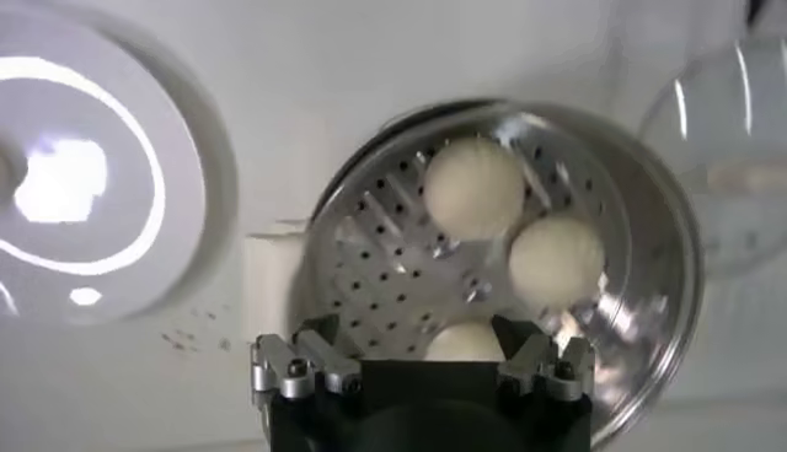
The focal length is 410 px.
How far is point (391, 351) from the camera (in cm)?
36.7
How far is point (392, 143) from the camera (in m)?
0.301
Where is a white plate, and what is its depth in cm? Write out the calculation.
Pixel: (102, 192)
Endpoints: (102, 37), (102, 321)
Size in the image = 321 - 37 = 284 px
True size ≈ 31.1 cm
Distance from the camera = focal length · true size / size in the image = 410 · 31.1 / 284 = 44.9 cm
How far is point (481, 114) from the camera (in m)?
0.290
